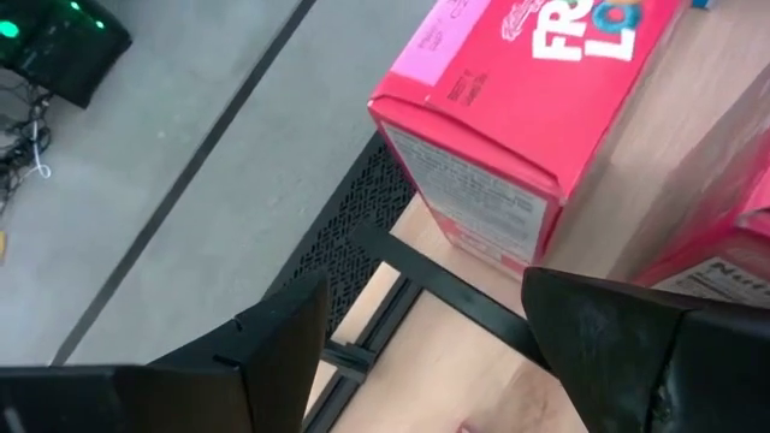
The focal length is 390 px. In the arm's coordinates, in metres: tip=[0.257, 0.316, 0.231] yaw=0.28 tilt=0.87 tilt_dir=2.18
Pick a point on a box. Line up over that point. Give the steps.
Box: at (712, 265)
Where the gripper would land: (459, 320)
Gap right in the picture ≈ 0.060 m
Gap up in the picture ≈ -0.008 m (as if seen from straight overhead; perspective puts the point's pixel above the landing spot)
Picture right, in the arm's axes = (cos(yaw), sin(yaw)) = (cos(0.28), sin(0.28)) = (0.961, 0.276)
Picture up, in the arm's axes = (-sin(yaw), cos(yaw)) = (-0.276, 0.961)
Move = gap right * picture right + gap up * picture up = 0.060 * (0.961, 0.276) + (-0.008) * (-0.276, 0.961) = (0.060, 0.009) m
New position = tip + move = (0.257, 0.316) + (0.060, 0.009) = (0.317, 0.325) m
Length of the move = sqrt(0.060^2 + 0.009^2) = 0.061 m
Already lined up (within 0.02 m)? 0.061 >= 0.02, so no
